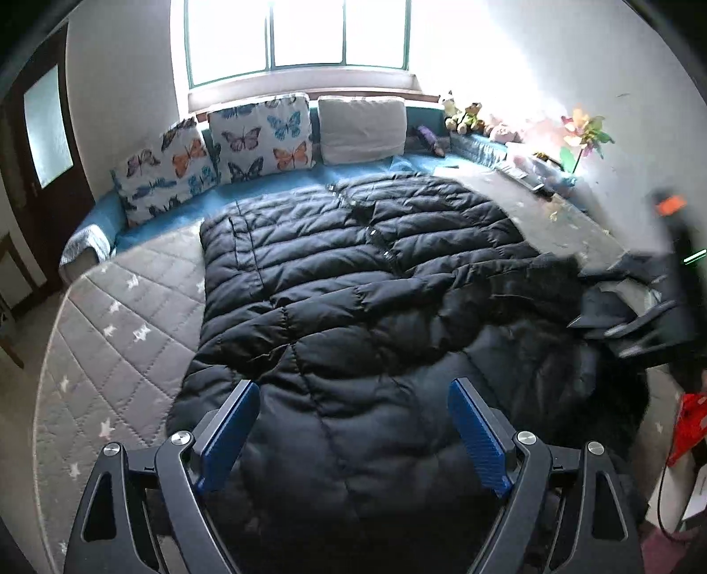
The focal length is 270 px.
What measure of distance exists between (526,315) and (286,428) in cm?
26.1

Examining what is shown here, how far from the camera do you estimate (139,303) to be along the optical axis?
0.30 metres

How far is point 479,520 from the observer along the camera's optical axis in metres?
0.12

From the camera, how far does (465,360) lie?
0.23 meters

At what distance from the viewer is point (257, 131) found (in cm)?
151.9

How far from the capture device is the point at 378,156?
1780 millimetres

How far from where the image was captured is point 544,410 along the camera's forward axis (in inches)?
7.03

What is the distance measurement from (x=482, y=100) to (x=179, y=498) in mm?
2633

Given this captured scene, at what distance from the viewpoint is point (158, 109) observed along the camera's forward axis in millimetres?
1527

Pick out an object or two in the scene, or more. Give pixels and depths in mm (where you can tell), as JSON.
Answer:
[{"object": "grey star-quilted mattress", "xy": [122, 327], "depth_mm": 266}, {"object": "butterfly cushions", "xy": [260, 140], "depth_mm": 1556}, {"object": "puffer jacket", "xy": [353, 283]}]

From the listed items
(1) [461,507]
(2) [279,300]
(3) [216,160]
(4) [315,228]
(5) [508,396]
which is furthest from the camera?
(3) [216,160]

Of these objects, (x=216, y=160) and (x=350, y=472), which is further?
(x=216, y=160)

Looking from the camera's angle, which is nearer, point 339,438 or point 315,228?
point 339,438

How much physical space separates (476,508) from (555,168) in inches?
64.14

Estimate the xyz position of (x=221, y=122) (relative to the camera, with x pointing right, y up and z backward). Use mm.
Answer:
(-877, 1118, -1442)

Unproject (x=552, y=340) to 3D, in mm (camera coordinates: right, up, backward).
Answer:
(212, -53, -231)

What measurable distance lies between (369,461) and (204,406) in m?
0.13

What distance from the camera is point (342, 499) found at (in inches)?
5.47
